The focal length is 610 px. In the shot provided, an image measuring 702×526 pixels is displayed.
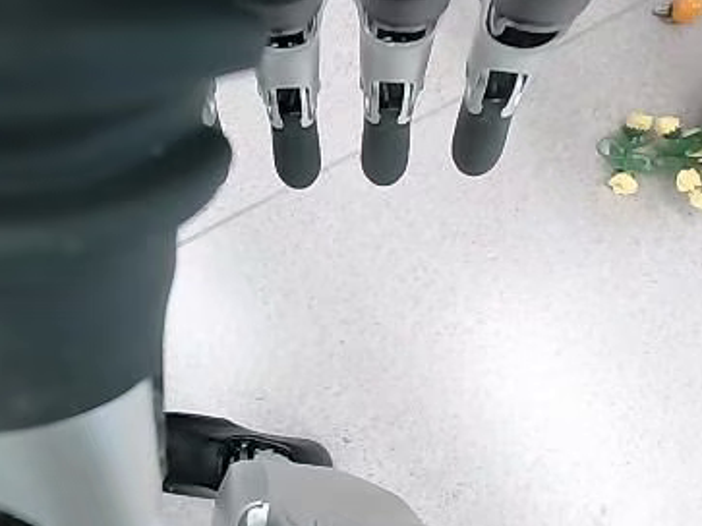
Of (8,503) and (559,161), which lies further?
(559,161)

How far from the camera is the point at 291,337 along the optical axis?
57.7cm

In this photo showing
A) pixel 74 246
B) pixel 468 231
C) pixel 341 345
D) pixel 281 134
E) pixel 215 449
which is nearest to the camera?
pixel 74 246

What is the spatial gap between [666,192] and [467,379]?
300 mm

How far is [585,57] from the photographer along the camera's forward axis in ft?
2.355

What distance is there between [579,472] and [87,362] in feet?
1.998

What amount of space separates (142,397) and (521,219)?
2.031 feet

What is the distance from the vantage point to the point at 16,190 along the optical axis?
0.163ft

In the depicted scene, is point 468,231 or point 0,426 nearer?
point 0,426

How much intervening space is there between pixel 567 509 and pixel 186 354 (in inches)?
15.20

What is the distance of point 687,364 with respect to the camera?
631 millimetres

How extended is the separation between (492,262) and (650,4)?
362mm

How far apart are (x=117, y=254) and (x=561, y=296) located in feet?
2.043

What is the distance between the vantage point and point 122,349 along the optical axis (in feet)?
0.200

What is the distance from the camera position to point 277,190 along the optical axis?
0.620 m

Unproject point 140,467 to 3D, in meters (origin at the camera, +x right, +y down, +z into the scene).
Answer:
(-0.025, 0.024, 0.069)

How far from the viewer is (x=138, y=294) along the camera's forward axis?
0.196ft

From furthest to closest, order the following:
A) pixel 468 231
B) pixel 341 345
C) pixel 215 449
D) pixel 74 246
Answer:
pixel 468 231 → pixel 341 345 → pixel 215 449 → pixel 74 246

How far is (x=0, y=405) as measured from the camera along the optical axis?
5.7 cm

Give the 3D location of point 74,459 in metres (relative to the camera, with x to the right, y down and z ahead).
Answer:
(-0.030, 0.021, 0.063)

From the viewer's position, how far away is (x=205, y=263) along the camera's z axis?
58.5 centimetres

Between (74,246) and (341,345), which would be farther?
(341,345)

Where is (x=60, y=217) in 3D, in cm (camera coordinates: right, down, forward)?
(-2.5, -0.4, 5.2)
